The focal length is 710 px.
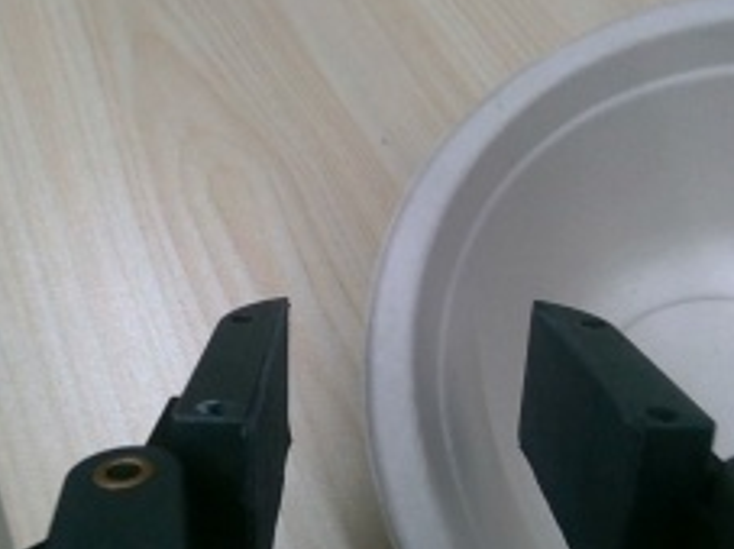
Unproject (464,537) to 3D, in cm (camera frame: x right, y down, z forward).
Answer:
(1.3, 3.5, 9.3)

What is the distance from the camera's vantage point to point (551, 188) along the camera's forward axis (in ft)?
0.418

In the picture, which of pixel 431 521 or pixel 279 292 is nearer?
pixel 431 521

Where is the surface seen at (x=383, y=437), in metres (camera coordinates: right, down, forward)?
(0.002, 0.022, 0.096)

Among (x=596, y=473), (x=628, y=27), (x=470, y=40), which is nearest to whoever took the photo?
(x=596, y=473)

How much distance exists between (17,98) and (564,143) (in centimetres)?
14.2

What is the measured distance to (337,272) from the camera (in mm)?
155

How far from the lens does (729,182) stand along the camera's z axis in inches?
5.47

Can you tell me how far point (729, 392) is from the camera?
0.452 feet

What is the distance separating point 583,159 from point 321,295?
6.0cm

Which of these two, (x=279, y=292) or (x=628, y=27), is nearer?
(x=628, y=27)

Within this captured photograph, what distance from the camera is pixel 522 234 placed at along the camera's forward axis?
4.98 inches

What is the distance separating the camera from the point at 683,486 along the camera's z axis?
70 mm

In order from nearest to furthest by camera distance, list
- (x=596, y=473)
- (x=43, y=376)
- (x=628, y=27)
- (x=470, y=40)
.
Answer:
(x=596, y=473), (x=628, y=27), (x=43, y=376), (x=470, y=40)

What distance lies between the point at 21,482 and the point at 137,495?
0.095 m

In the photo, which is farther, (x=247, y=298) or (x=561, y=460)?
(x=247, y=298)

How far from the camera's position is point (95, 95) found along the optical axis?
0.182 metres

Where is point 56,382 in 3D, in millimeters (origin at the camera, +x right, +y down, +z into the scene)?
(-67, 23, 148)

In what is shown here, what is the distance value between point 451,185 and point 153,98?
0.101m

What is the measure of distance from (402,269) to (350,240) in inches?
2.09

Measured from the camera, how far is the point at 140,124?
0.177m

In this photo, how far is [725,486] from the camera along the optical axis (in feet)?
0.216

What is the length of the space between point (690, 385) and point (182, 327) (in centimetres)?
10.5
